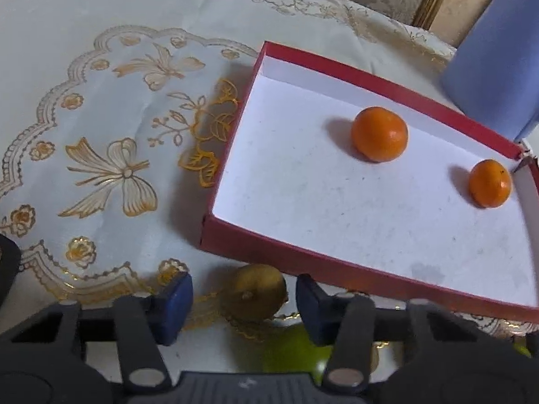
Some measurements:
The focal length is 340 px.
Prompt: Suppose the blue kettle gets flicked horizontally so it crosses the whole picture before leaving. Does it go left or right?
A) right B) left
Response: B

Prompt: Does `assert z(the blue kettle) >= z(the green tomato at pixel (x=291, y=350))` pass, with z the distance along the camera's optical axis?
A) yes B) no
Response: A

Prompt: Someone ordered these by distance from the lens, farthest first: the blue kettle, then the brownish-green fruit at pixel (x=256, y=291). Is that wrong or correct?
A) wrong B) correct
Response: B

Prompt: Turning the image 90 degrees clockwise, in which half would the blue kettle land, top or bottom?
A) bottom B) top
Response: A

